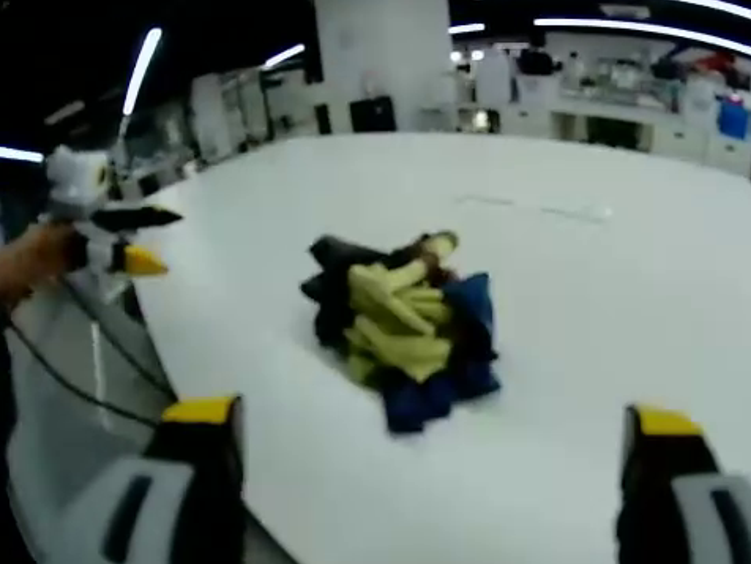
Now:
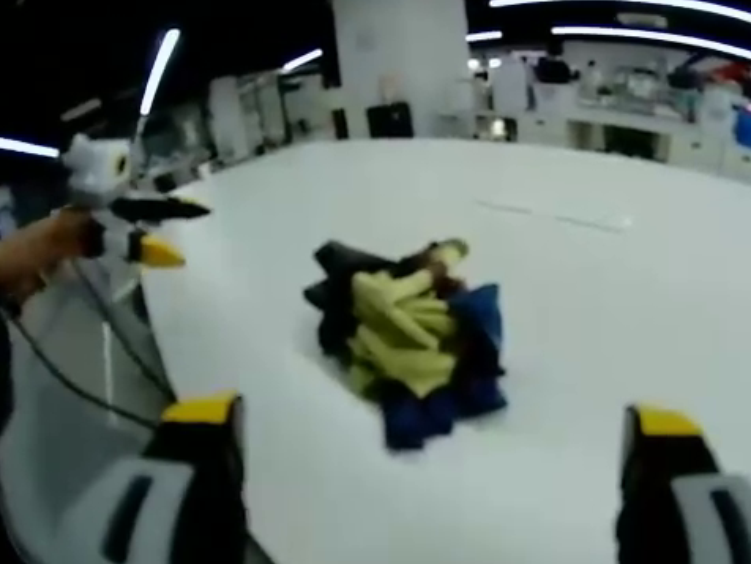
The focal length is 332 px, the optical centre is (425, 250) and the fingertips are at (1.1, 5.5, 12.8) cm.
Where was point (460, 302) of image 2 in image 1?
[453, 291]
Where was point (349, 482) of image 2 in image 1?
[353, 468]
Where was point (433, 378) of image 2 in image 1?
[430, 363]
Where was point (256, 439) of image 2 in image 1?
[255, 438]
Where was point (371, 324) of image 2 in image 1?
[369, 314]
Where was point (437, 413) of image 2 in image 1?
[436, 396]
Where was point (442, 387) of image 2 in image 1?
[440, 372]
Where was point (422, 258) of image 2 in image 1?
[414, 249]
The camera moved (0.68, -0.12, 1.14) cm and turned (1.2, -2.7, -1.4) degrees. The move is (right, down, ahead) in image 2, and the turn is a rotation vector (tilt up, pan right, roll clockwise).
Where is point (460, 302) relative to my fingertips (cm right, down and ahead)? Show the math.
Match in image 1: (453, 291)
Lens distortion: small
Corrected for the turn = (453, 291) rotated by (-1.2, 2.7, 1.4) degrees = (468, 299)
Disparity in x = 468 - 460 = 8 px, too small to triangulate
Depth by eye ≈ 23.8 cm
Right of the camera = (x - centre x) × depth / focal length = (460 - 425) × 23.8 / 332 = 2.5 cm
Down from the camera = (y - centre y) × depth / focal length = (302 - 250) × 23.8 / 332 = 3.7 cm
From the fingertips = (right, down, depth) - fingertips = (2.5, 3.7, 23.8) - (1.1, 5.5, 12.8) = (1.4, -1.8, 11.0) cm
Would the fingertips close on that exact spot? no
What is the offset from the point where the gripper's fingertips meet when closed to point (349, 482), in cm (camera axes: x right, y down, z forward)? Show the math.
Match in image 1: (353, 468)
Lens distortion: too large to triangulate
Depth by eye ≈ 18.2 cm
Right of the camera ≈ -5.2 cm
Down from the camera ≈ 15.8 cm
From the fingertips = (right, down, depth) - fingertips = (-5.2, 15.8, 18.2) - (1.1, 5.5, 12.8) = (-6.3, 10.3, 5.4) cm
Would the fingertips close on that exact spot? no
